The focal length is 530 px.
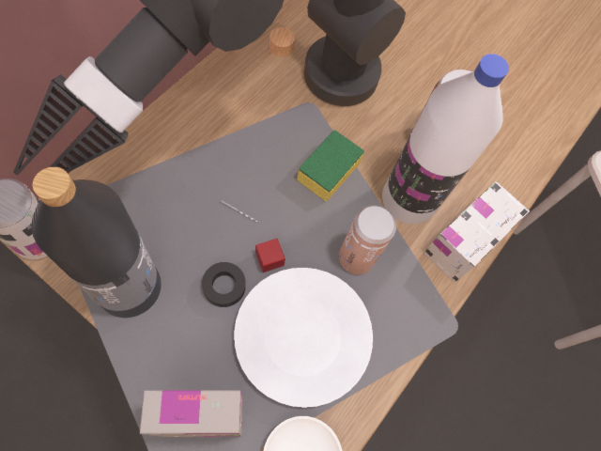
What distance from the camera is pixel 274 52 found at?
905mm

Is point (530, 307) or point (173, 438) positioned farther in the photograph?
point (530, 307)

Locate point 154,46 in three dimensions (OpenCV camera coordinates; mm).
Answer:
(-141, -172, 512)

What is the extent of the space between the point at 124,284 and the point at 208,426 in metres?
0.19

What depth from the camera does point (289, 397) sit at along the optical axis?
67.7cm

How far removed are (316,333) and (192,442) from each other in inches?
8.27

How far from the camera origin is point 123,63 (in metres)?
0.51

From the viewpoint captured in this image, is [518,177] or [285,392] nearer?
[285,392]

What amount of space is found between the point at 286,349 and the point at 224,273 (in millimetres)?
136

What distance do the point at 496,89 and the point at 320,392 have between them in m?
0.42

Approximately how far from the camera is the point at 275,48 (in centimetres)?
89.6

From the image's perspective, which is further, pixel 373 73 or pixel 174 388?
pixel 373 73

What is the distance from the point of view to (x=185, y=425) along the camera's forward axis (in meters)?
0.53

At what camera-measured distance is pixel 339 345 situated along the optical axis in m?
0.72

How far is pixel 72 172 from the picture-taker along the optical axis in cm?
79.4

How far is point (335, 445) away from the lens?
0.66m

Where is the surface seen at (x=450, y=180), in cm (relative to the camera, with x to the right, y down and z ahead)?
(19.2, -5.7, 68.1)

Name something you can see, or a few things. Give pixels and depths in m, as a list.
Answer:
- plate (303,337): 0.723 m
- can (18,218): 0.632 m
- cylinder (282,41): 0.892 m
- box (475,232): 0.728 m
